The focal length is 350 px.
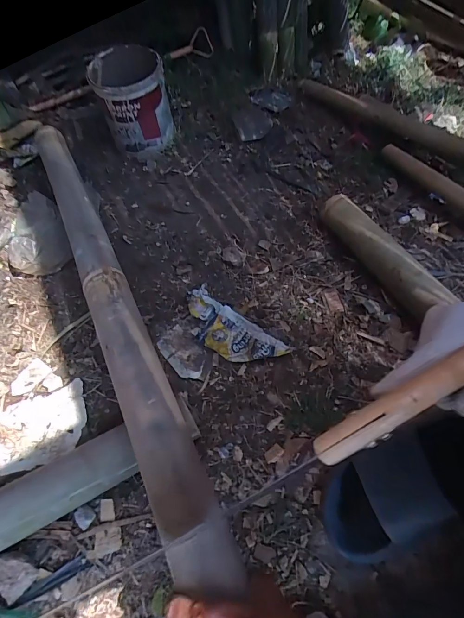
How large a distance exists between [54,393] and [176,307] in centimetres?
26.1

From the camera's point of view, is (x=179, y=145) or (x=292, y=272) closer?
(x=292, y=272)

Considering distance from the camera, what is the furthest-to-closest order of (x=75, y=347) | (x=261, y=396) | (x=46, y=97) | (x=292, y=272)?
(x=46, y=97), (x=292, y=272), (x=75, y=347), (x=261, y=396)

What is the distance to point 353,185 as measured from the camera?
0.887 m

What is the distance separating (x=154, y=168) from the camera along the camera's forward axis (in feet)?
3.072

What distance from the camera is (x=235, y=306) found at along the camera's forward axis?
2.257 ft

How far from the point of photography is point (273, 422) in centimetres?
54.5

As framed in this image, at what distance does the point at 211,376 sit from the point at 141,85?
28.27 inches

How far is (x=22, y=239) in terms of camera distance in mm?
758

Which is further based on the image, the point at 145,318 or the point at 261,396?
the point at 145,318

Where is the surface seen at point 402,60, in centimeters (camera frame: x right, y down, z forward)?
(54.8, -79.9, 111.6)

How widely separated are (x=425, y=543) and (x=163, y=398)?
0.389 metres

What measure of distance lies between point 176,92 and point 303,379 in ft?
3.176

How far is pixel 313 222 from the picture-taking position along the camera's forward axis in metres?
0.806

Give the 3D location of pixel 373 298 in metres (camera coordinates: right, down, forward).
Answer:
(0.274, -0.020, 0.670)

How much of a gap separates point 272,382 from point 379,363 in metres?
0.190

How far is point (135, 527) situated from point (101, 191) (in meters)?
0.757

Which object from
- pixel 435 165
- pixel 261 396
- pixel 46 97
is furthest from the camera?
pixel 46 97

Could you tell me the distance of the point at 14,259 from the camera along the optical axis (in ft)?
2.440

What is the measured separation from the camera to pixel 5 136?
1057 millimetres

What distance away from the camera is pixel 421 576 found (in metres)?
0.431

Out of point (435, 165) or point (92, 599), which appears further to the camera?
point (435, 165)

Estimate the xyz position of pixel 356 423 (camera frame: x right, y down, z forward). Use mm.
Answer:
(91, 84, 254)
